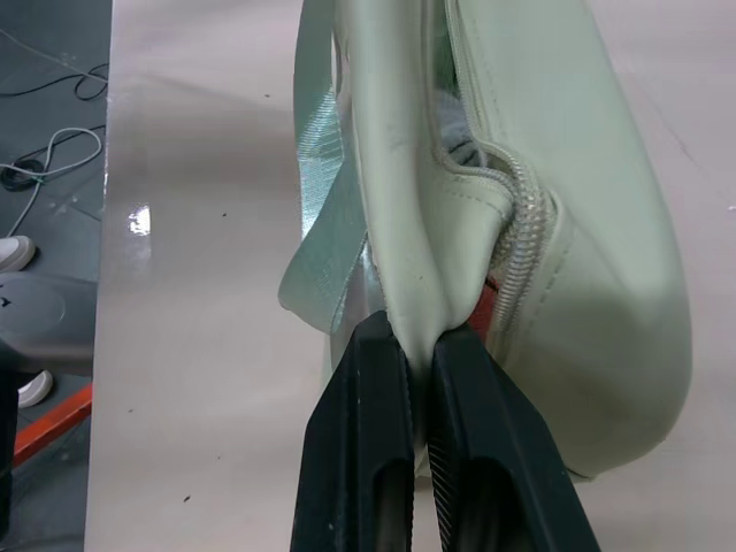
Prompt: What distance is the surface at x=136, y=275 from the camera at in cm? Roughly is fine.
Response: Depth: 25 cm.

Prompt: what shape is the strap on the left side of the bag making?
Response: It's a flat band folded over into a loop.

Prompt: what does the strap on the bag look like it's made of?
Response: It looks like woven synthetic webbing, probably nylon or similar, with a slight sheen.

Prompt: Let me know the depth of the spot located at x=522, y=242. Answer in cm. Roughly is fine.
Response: About 9 cm.

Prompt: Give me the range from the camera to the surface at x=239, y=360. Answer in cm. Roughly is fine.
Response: The camera is 23 cm from the surface at x=239, y=360.

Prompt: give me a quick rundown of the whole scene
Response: A black two-jaw gripper is pinching the edge of a pale green, partly unzipped bag on a light, glossy tabletop. There's something grey and something red visible inside the opening. Off the left edge of the table you can see a grey floor with loose cables, white shoes and an orange-red bar.

